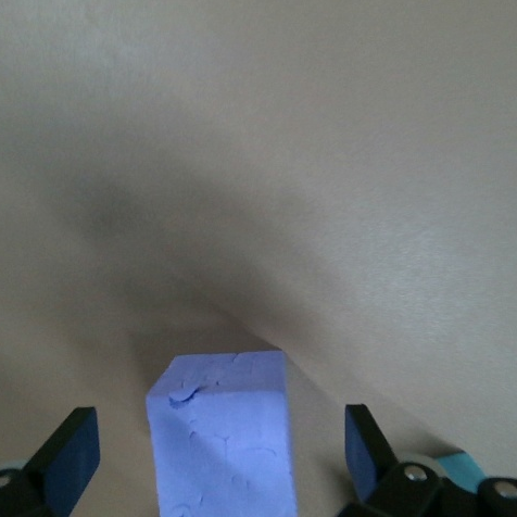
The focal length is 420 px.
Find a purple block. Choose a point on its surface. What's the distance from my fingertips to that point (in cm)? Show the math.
Where the fingertips would meet: pixel (222, 411), depth ≈ 16.4 cm
Purple block: pixel (217, 407), depth ≈ 16.7 cm
Ahead = object depth - fingertip depth = 16.7 - 16.4 = 0.3 cm
Right of the fingertips ≈ -0.2 cm
Down from the fingertips ≈ 0.0 cm
Straight-line distance = sqrt(ahead^2 + right^2 + down^2) = sqrt(0.3^2 + (-0.2)^2 + 0.0^2) = 0.4 cm
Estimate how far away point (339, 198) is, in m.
0.224
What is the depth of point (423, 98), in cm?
21.6
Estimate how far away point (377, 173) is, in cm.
22.1
